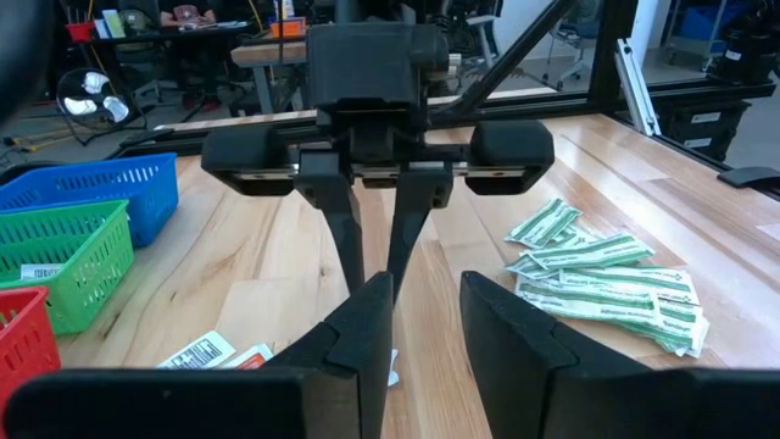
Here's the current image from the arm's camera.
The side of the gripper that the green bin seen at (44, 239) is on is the left.
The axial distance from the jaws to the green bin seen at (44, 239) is 8.4 in.
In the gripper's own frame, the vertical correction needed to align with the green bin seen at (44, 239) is 2.9 in down.
